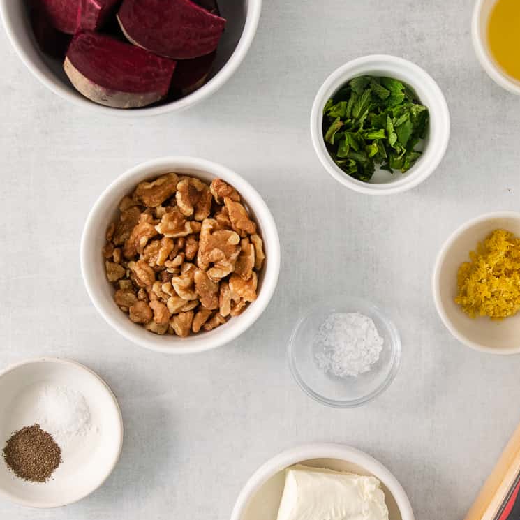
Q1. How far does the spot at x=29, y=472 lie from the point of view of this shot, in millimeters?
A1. 470 millimeters

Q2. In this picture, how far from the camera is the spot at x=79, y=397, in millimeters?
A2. 478 millimeters

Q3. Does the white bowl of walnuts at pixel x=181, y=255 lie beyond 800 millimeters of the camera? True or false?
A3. False

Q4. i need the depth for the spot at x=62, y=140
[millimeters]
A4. 483 millimeters

